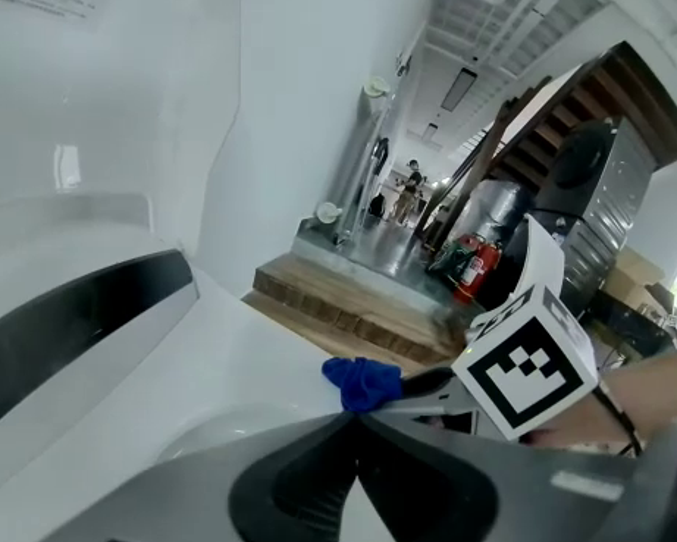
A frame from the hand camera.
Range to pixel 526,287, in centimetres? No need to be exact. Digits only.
71
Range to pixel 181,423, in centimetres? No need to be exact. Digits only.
14
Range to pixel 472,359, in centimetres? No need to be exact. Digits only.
12
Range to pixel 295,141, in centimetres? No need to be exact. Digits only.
79
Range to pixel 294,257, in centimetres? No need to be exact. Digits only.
123
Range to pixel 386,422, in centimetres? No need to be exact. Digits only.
8
